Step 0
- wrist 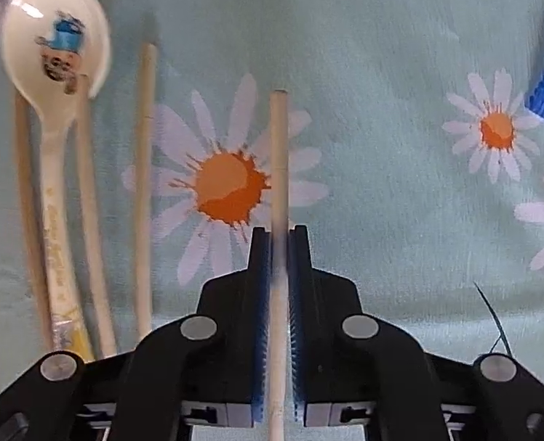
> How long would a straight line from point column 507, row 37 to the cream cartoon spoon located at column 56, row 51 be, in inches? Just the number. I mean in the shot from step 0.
6
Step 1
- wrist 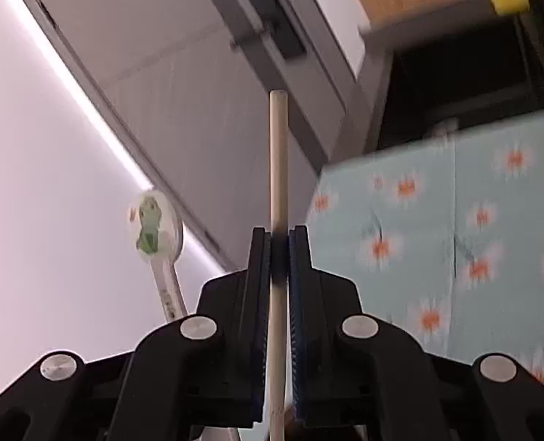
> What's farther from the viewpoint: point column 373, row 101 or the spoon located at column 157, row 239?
point column 373, row 101
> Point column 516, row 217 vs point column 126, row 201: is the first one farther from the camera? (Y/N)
N
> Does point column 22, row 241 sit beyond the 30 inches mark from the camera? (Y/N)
Y
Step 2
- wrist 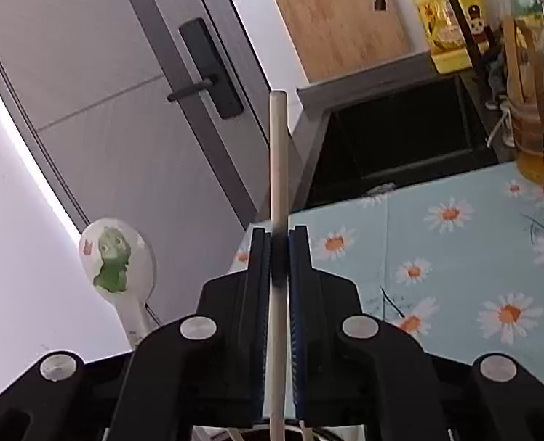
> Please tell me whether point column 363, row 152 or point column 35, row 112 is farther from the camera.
point column 35, row 112
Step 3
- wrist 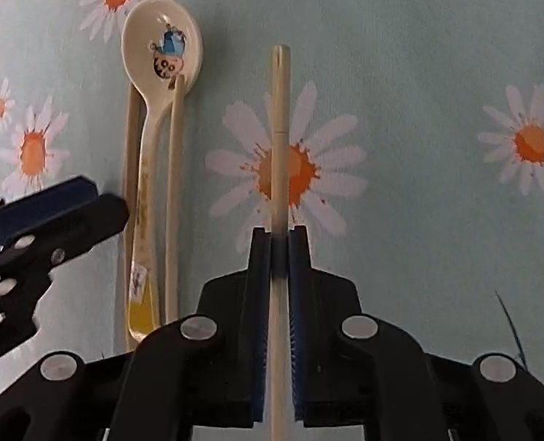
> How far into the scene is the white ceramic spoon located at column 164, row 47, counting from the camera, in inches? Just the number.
7
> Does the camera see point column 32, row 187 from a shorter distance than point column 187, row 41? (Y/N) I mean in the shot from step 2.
N
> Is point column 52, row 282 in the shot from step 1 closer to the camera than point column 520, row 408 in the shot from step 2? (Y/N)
N
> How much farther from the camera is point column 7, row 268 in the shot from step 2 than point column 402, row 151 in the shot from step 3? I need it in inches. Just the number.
47
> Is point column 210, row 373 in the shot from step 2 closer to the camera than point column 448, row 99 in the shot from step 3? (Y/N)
Y
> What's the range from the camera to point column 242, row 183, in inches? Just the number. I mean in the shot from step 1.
63
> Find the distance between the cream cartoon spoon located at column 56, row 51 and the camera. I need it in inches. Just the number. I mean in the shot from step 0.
5
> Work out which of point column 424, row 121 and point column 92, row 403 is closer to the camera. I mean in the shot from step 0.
point column 92, row 403
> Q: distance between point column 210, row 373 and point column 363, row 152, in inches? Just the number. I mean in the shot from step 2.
39
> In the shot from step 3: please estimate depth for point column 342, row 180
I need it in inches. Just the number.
6
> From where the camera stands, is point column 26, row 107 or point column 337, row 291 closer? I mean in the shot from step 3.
point column 337, row 291
